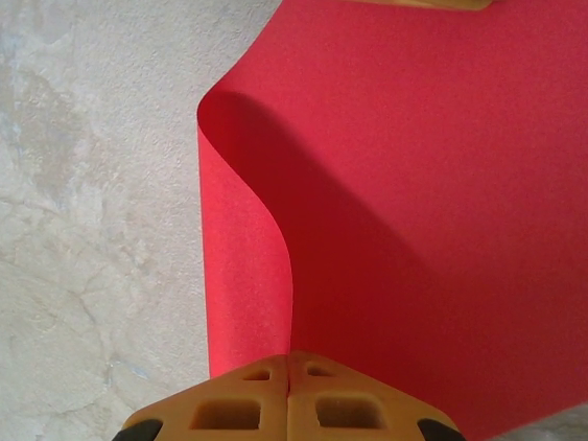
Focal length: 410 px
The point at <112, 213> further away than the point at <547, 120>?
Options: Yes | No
Yes
